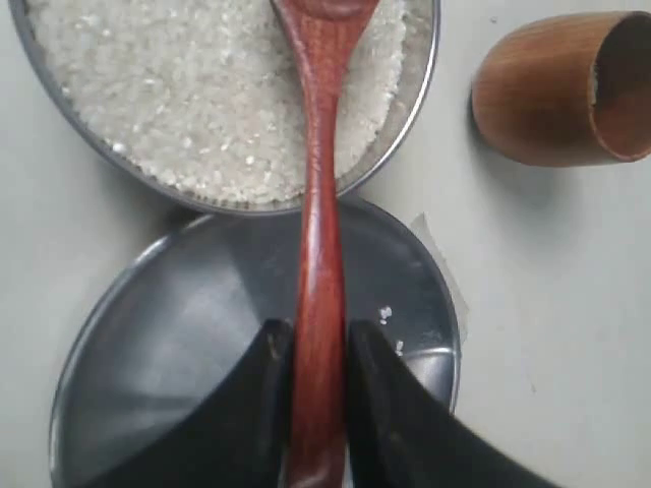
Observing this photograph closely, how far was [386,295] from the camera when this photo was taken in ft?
0.869

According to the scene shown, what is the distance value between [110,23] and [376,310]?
0.182 meters

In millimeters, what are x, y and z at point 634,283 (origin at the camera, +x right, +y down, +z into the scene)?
(232, 45, 378)

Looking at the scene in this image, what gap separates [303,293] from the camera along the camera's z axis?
109 mm

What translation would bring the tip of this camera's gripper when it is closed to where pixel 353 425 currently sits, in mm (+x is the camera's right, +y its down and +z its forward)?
(7, 9, -18)

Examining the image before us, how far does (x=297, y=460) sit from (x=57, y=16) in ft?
0.415

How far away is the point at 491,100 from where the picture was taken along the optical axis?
0.255 meters

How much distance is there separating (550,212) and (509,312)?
0.231 feet

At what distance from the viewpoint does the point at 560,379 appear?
13.77 inches

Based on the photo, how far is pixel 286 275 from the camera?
23.7cm

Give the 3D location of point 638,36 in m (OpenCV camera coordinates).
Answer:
(0.146, -0.087, 0.234)

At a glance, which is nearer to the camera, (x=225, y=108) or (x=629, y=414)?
(x=225, y=108)

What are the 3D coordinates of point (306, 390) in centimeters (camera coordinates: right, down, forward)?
(-0.3, 3.4, 10.2)

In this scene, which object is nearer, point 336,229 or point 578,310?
point 336,229

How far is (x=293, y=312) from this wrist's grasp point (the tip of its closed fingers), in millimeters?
124

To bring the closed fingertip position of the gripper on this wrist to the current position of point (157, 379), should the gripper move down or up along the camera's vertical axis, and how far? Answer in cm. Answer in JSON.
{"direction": "down", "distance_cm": 3.5}

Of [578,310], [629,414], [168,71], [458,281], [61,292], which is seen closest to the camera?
[168,71]

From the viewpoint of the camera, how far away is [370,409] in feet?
0.269

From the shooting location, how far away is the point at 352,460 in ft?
0.344

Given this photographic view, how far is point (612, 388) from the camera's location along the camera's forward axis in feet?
1.247

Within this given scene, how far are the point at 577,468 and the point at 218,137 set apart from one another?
36.6cm

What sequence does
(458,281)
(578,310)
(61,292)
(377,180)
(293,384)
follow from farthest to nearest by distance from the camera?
(578,310) > (458,281) > (377,180) > (61,292) > (293,384)

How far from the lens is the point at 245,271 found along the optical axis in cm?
22.7

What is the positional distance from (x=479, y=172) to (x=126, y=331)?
0.206 meters

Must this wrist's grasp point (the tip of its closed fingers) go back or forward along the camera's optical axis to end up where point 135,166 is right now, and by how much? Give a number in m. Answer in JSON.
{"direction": "forward", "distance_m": 0.033}

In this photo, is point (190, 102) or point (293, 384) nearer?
point (293, 384)

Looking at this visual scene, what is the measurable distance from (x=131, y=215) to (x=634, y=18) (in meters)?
0.231
